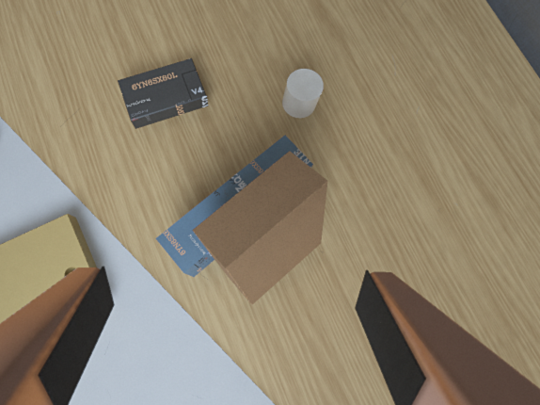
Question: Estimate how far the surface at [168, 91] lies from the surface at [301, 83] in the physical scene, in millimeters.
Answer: about 117 millimeters

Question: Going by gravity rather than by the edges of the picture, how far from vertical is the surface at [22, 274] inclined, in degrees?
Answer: about 90°

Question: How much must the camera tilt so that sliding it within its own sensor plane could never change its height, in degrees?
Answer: about 18°

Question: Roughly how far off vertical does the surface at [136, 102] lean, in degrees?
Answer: about 90°

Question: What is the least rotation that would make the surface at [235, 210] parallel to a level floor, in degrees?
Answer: about 18°

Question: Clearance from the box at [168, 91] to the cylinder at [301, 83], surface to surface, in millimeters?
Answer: about 70 millimeters

